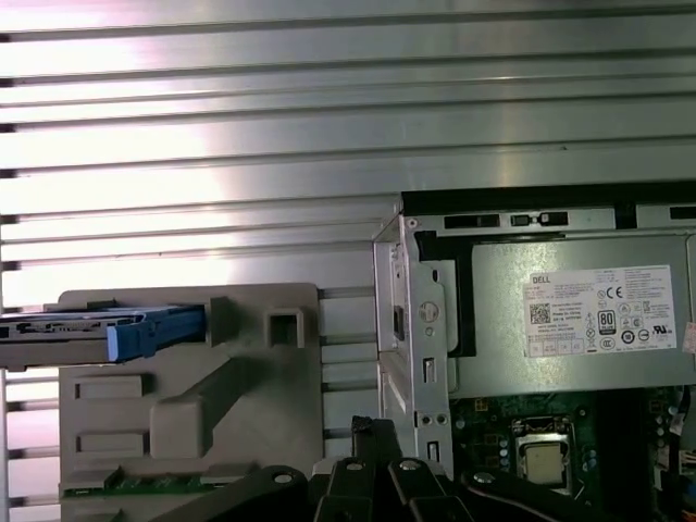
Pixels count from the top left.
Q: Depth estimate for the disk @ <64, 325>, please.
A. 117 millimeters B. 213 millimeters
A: B. 213 millimeters
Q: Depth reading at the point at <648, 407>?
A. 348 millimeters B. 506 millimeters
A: A. 348 millimeters
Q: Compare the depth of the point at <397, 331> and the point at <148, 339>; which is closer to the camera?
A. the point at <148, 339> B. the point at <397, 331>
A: A. the point at <148, 339>
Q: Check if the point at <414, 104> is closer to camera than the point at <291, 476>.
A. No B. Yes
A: A. No
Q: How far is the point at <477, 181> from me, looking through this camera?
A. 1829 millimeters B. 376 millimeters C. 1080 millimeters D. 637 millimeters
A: B. 376 millimeters
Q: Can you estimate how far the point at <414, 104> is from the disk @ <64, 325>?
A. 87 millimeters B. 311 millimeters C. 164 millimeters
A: B. 311 millimeters
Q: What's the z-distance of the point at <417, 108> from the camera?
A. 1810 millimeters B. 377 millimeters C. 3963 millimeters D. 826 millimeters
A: B. 377 millimeters
